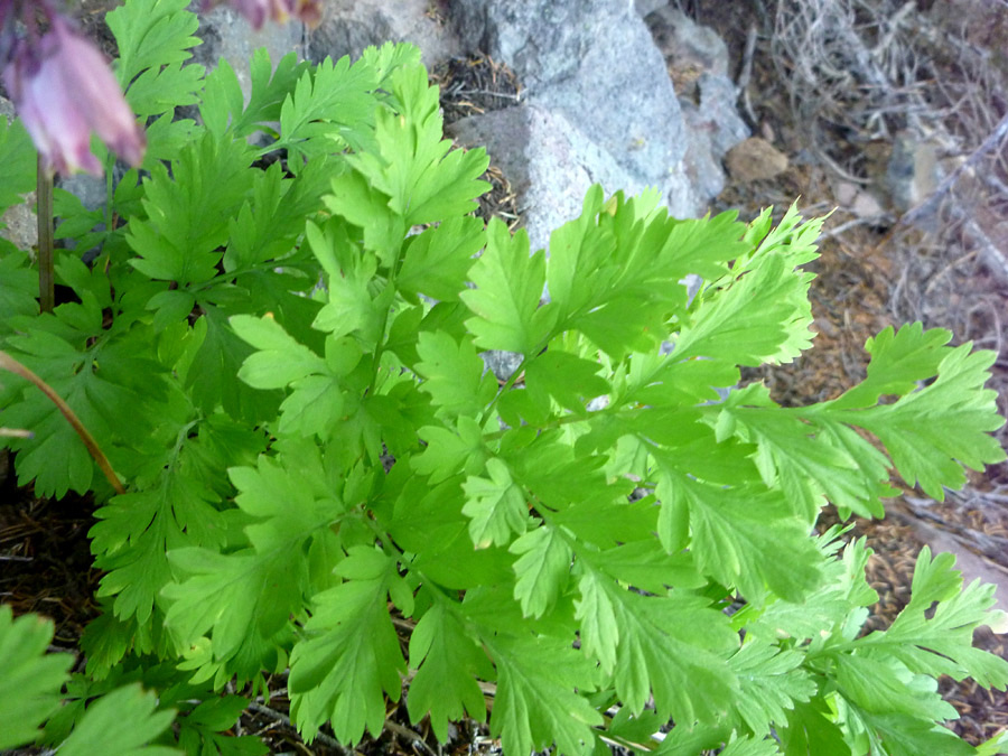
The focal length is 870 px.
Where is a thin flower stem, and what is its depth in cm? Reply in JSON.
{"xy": [45, 238], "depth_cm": 31.5}
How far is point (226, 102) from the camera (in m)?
0.35
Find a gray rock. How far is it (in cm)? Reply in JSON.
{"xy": [542, 164], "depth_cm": 51.9}
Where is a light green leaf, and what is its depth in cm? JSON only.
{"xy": [348, 656], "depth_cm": 27.3}
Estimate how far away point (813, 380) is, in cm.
65.9
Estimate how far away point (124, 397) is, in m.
0.30
